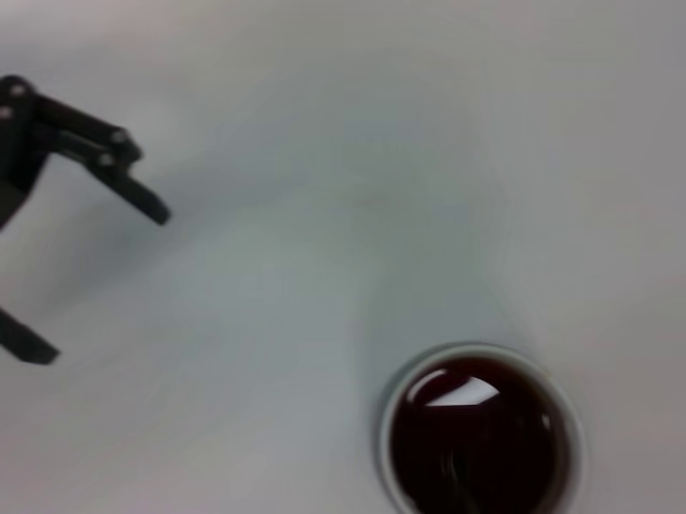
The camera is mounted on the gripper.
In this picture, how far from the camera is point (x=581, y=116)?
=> 37.1 cm.
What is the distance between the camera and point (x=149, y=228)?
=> 37.7 cm.
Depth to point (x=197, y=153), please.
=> 38.6 cm.
